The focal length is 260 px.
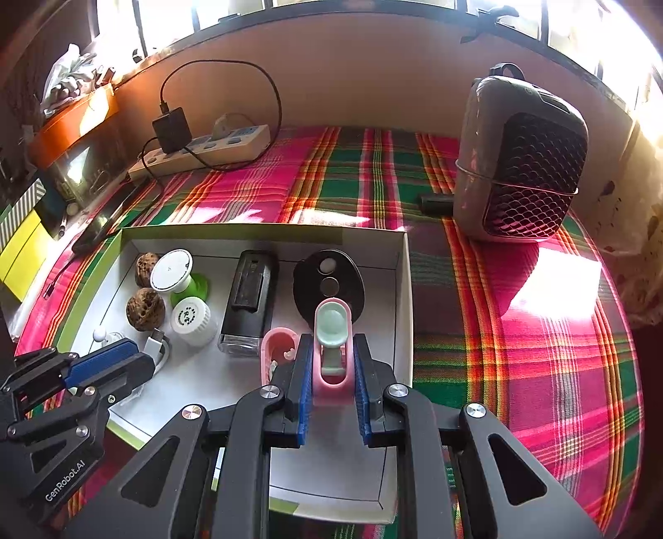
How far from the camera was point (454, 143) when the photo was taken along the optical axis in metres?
0.306

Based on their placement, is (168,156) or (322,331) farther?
(168,156)

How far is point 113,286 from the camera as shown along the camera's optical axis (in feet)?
0.551

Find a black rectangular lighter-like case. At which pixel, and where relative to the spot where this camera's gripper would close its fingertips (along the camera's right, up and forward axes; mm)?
(249, 301), offset (-45, 24, 5)

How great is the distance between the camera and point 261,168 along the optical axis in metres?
0.275

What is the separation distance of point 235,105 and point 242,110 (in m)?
0.015

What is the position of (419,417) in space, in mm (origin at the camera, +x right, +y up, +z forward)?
(27, -41, 65)

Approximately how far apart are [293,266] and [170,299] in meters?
0.092

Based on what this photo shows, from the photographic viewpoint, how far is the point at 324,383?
0.098 meters

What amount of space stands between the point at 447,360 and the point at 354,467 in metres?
0.078

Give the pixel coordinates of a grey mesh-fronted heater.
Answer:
(522, 162)

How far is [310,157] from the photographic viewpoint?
0.931 feet

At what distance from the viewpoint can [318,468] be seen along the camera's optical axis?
3.93 inches

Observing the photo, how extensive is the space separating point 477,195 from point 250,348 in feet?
0.566

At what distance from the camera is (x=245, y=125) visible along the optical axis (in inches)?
13.81

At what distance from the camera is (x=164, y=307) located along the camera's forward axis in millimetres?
149

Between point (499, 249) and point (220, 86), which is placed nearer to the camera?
point (499, 249)

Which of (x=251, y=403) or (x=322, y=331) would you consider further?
(x=322, y=331)

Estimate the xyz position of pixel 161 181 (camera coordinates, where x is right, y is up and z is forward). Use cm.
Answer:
(-25.1, 14.4, 30.1)

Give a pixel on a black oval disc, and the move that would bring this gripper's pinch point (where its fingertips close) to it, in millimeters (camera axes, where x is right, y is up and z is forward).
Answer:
(327, 282), offset (-2, 34, 9)
